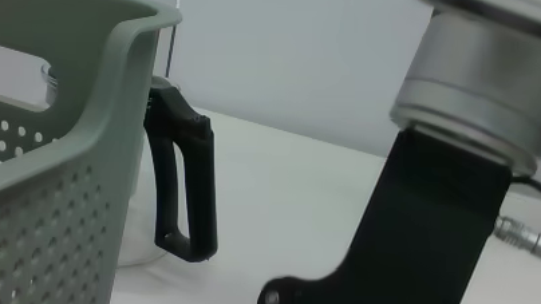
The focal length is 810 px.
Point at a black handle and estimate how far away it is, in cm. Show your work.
Position in the image: (174, 123)
Opposite edges: (178, 89), (183, 259)
Size in the image = √((183 - 178)² + (259 - 89)²) = 170 px
Actual size ≈ 10.6 cm
Distance from the camera = focal length · actual size / size in the image = 810 · 10.6 / 170 = 50.5 cm
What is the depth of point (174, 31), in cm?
93.0
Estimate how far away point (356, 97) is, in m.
0.88
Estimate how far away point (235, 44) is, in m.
0.91
